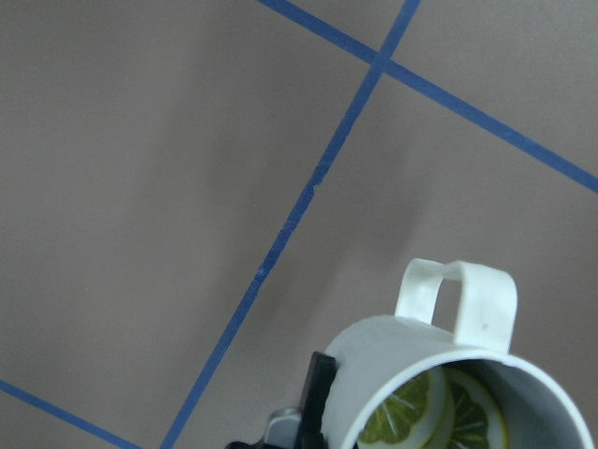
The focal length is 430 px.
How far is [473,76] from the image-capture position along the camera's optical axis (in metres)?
0.315

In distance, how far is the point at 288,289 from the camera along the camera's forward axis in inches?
14.01

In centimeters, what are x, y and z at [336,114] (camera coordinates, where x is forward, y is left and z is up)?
(32.5, -2.8, 8.4)

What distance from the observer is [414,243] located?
0.343 metres

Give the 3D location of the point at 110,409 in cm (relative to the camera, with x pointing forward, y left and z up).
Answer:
(38.7, 16.8, -16.2)

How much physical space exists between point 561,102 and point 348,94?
15.5 cm

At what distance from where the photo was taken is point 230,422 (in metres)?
0.385

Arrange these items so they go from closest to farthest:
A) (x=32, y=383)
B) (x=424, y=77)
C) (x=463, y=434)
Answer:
(x=463, y=434)
(x=424, y=77)
(x=32, y=383)

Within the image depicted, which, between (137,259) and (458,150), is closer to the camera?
(458,150)

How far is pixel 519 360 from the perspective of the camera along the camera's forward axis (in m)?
0.166

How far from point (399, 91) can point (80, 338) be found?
0.330m

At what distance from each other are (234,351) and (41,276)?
0.566ft

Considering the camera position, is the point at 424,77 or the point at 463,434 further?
the point at 424,77

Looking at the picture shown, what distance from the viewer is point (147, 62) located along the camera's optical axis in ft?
1.057

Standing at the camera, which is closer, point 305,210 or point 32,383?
point 305,210

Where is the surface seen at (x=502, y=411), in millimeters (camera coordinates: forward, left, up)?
(190, -89, -81)

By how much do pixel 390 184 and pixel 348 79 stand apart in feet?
0.277

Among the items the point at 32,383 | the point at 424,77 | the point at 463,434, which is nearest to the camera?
the point at 463,434

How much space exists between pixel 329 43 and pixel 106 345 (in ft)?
1.005

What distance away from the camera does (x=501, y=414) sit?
7.49 inches

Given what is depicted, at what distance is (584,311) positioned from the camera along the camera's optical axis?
0.349m

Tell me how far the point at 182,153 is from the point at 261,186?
6.5 centimetres

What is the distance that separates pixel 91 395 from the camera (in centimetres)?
38.5
